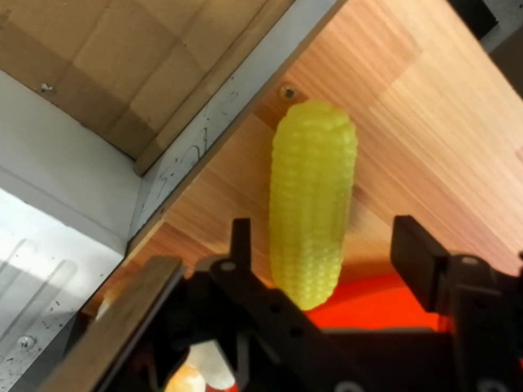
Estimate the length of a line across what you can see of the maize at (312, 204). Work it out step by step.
True span ≈ 3.1 cm
Edge pixels: (269, 202), (350, 207)
Apparent span = √((350 - 269)² + (207 - 202)²) = 81 px
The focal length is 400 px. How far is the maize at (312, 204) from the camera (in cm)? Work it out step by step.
Distance from the camera = focal length × true span / apparent span = 400 × 3.1 / 81 = 15.3 cm
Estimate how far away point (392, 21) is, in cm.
14.5
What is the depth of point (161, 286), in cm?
10.7
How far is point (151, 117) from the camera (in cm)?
24.5
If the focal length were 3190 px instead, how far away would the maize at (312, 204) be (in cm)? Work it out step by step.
Distance from the camera = focal length × true span / apparent span = 3190 × 3.1 / 81 = 122.1 cm
